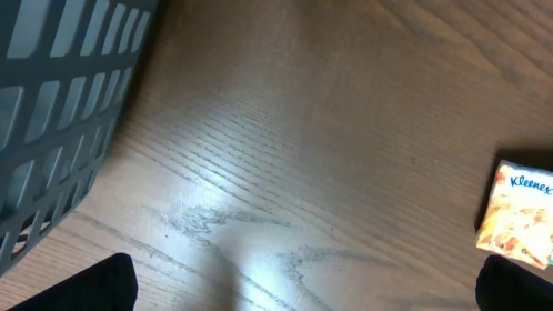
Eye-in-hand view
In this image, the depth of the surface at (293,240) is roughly 12.5 in.
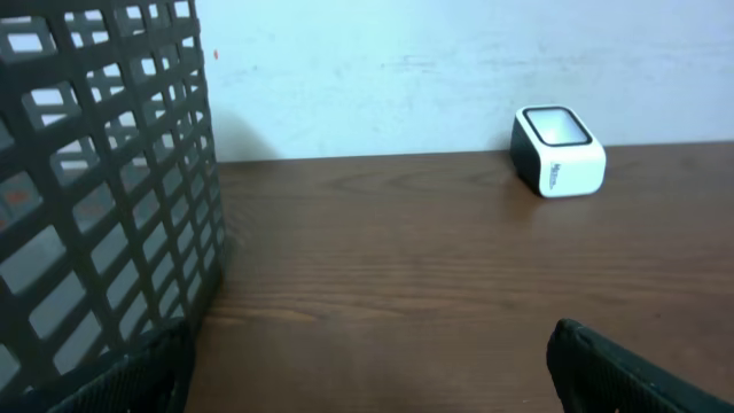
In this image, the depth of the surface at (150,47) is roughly 8.2 in.
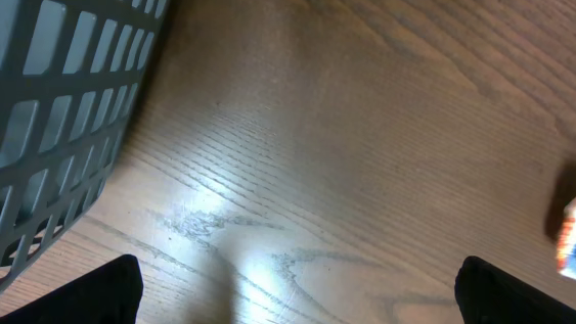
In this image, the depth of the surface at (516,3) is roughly 10.5 in.
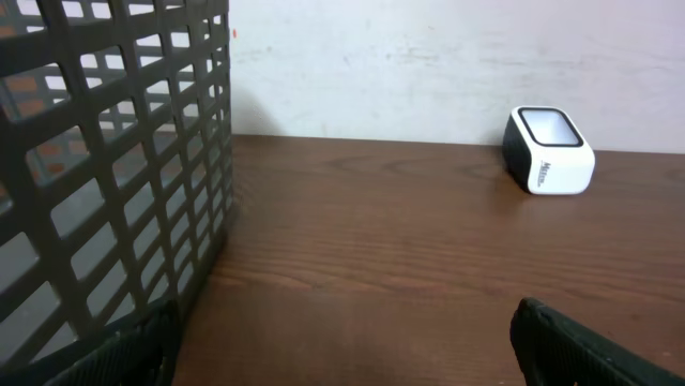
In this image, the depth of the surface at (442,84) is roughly 22.2 in.
